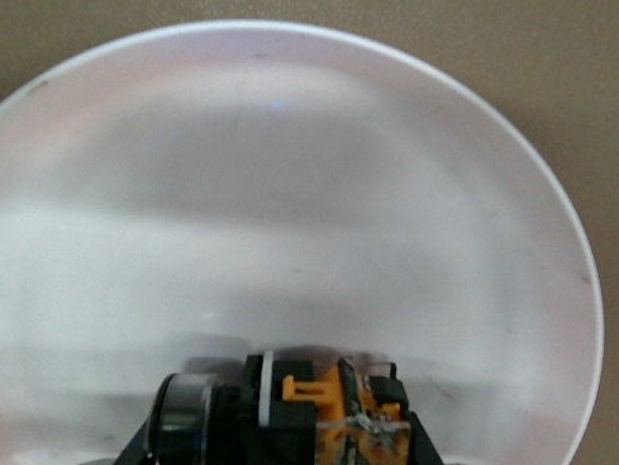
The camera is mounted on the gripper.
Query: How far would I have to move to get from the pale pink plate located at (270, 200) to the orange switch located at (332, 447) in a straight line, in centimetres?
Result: 6.6 centimetres
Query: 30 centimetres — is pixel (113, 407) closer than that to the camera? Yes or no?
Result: Yes
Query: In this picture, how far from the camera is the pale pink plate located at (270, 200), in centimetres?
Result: 13.4 centimetres
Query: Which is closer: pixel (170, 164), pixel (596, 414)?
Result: Pixel (170, 164)
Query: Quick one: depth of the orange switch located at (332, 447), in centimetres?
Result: 12.2 centimetres
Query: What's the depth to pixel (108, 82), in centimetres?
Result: 11.4 centimetres
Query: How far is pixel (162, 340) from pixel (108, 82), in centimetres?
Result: 7.3 centimetres
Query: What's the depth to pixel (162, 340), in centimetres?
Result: 14.4 centimetres
